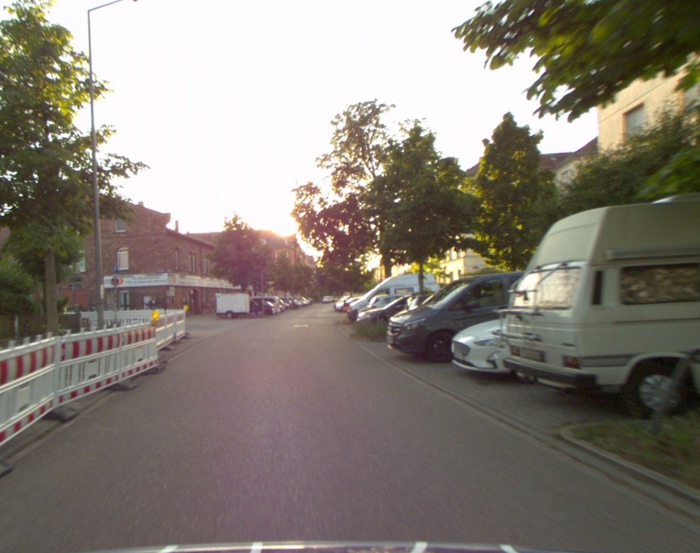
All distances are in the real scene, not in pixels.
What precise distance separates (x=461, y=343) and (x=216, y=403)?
4.44m

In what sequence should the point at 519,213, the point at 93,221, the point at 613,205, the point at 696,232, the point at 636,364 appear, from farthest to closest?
1. the point at 519,213
2. the point at 613,205
3. the point at 93,221
4. the point at 696,232
5. the point at 636,364

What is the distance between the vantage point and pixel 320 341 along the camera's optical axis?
17.1 m

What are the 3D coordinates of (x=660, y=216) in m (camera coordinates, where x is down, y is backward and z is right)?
(-0.67, -6.46, 3.45)

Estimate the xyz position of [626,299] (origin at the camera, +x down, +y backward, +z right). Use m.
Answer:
(0.28, -6.04, 2.92)

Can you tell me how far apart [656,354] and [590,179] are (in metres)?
11.8

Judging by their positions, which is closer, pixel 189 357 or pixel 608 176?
pixel 189 357

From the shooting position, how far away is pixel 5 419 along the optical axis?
440cm

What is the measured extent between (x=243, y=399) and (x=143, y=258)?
36494 mm

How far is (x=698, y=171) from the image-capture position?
605 cm

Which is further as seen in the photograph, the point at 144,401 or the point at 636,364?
the point at 144,401

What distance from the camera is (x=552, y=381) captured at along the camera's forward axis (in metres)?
6.42

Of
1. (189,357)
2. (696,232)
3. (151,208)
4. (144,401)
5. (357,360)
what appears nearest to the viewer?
(696,232)

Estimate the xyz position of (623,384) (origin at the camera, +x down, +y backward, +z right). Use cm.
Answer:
(120, -590, 285)

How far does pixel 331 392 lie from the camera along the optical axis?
8309 mm

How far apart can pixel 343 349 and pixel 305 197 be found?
1734 centimetres

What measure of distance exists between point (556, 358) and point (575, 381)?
1.09ft

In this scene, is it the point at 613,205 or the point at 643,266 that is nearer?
the point at 643,266

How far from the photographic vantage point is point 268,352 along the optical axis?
13.9 meters

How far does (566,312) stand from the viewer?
21.6ft

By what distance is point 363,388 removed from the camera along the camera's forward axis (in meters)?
8.80

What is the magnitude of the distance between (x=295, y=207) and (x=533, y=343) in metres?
21.0

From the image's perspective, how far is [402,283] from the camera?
2533 cm
